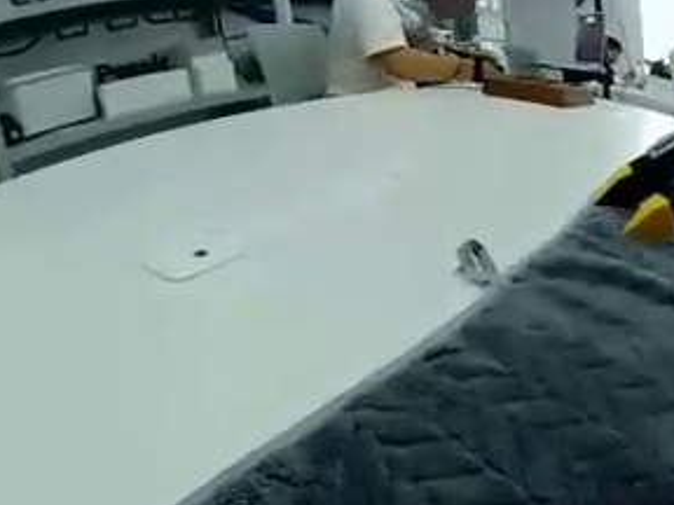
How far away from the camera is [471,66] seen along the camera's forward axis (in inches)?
58.03

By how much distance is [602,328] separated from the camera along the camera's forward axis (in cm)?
21.8

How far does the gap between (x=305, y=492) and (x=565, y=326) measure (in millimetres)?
155

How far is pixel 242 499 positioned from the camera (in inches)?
4.85

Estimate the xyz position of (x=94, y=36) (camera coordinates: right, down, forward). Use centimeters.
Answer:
(-116.6, -121.9, 225.4)

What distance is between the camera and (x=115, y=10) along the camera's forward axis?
2.282 m

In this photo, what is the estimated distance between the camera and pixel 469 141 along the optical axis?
643mm

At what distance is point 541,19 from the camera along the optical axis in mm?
4769

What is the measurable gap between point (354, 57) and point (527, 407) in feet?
4.840

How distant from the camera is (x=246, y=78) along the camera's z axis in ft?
8.537

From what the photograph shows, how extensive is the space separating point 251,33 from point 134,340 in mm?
1633

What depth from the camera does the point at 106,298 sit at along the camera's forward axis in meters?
0.262

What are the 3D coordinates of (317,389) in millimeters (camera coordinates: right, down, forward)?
(-7, 52, 184)

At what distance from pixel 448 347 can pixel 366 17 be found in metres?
1.474

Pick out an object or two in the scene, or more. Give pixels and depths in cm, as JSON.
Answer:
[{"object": "dark grey towel", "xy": [597, 473], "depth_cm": 13.2}]

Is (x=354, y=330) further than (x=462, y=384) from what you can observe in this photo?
Yes

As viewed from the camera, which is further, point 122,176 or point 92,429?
point 122,176

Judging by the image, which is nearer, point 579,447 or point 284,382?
point 579,447
